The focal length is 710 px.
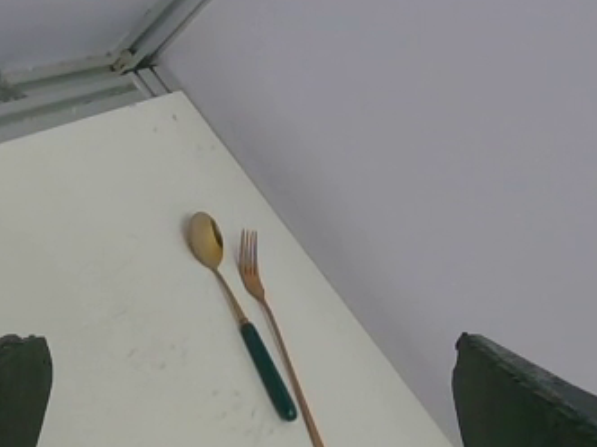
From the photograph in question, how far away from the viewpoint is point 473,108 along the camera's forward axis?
0.649 metres

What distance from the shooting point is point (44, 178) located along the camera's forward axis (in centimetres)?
48.9

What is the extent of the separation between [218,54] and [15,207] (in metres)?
0.329

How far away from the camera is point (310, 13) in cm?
67.8

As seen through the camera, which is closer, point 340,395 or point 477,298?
point 340,395

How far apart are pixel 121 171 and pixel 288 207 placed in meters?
0.222

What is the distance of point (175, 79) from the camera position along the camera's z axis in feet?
2.446

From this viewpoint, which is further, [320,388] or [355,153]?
[355,153]

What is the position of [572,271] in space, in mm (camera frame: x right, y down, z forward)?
(249, 45, 658)

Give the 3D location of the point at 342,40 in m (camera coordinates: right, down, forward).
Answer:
(0.040, -0.170, 0.674)

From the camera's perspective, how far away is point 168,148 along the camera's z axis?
24.91 inches

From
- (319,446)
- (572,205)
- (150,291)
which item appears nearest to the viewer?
(150,291)

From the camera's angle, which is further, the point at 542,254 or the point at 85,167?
the point at 542,254

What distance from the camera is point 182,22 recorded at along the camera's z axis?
2.353ft

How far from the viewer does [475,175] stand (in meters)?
0.665

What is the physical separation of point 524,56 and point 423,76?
8.6 centimetres

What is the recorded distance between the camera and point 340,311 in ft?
2.313

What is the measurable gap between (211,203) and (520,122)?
0.282 meters

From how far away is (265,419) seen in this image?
52.5 cm

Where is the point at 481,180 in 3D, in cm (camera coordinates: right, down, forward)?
(16.6, -3.9, 66.4)

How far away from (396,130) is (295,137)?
0.334 feet

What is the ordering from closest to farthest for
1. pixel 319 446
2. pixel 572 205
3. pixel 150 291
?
1. pixel 150 291
2. pixel 319 446
3. pixel 572 205

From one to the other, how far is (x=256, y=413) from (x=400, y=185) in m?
0.279
